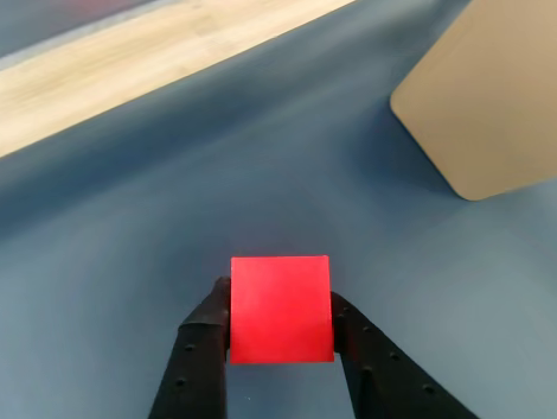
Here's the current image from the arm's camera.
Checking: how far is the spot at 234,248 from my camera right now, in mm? 197 mm
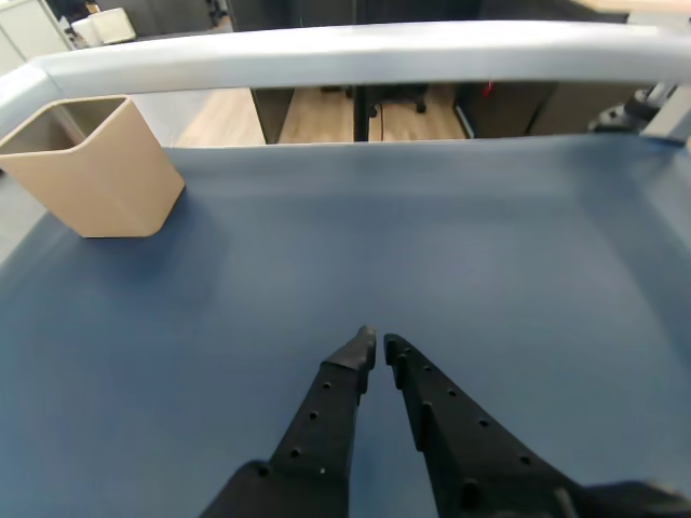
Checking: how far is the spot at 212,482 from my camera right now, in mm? 199 mm
